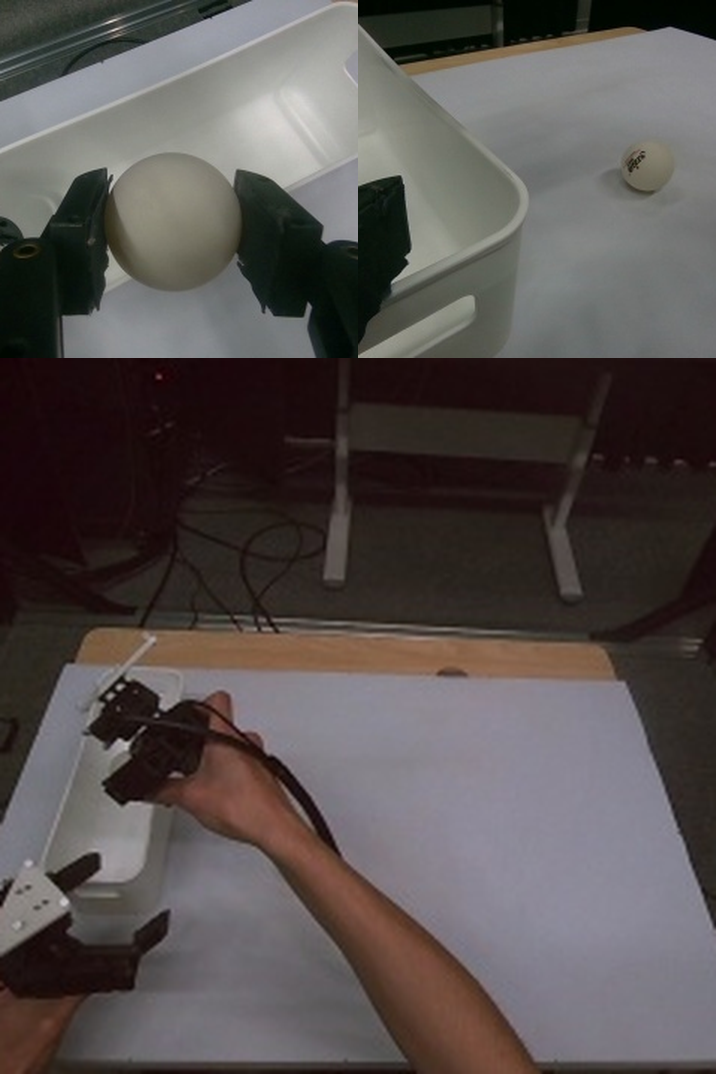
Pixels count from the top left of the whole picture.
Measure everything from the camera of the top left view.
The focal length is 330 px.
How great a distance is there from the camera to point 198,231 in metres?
0.085

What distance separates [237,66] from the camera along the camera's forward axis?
230mm

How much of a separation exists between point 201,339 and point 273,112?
20.2 centimetres

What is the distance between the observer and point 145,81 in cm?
31.1

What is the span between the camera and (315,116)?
11.92 inches

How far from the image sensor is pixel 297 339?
0.817 feet

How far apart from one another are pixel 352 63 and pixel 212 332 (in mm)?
275

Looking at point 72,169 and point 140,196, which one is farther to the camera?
point 72,169

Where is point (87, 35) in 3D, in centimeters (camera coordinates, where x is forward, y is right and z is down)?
(113.9, -33.3, -52.2)

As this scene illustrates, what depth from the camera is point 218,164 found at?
28.6cm

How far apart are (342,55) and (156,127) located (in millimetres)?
149

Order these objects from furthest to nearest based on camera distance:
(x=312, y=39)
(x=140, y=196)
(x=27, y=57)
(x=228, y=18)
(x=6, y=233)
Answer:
(x=27, y=57) → (x=228, y=18) → (x=312, y=39) → (x=6, y=233) → (x=140, y=196)

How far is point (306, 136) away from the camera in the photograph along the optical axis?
30.1 cm

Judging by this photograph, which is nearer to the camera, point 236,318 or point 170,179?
point 170,179

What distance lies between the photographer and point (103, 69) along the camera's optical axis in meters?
0.311

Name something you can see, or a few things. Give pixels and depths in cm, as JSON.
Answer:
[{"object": "white bin", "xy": [46, 153], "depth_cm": 19.8}, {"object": "white ball", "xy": [173, 220], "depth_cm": 8.5}]

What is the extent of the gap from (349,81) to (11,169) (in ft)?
0.830

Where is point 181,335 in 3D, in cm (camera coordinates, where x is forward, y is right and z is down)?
(24.1, 0.1, 11.5)
